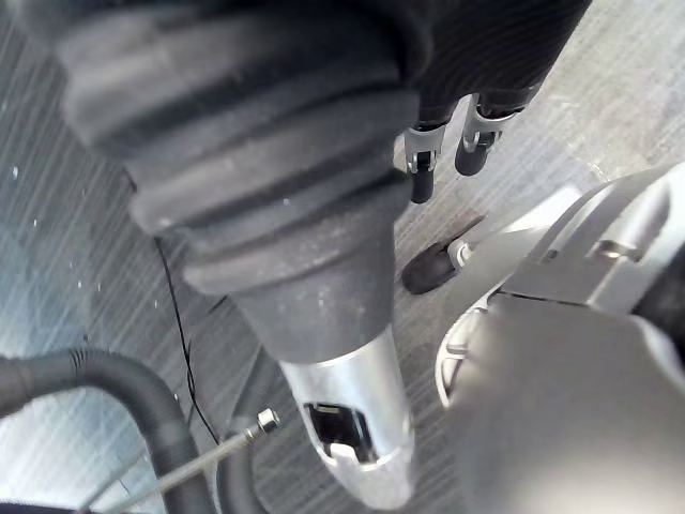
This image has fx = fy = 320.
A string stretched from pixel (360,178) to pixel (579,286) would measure 8.6 cm.
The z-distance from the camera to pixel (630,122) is 52.2 cm.
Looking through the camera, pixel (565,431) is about 11.1 cm away.
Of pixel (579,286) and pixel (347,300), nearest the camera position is pixel (347,300).
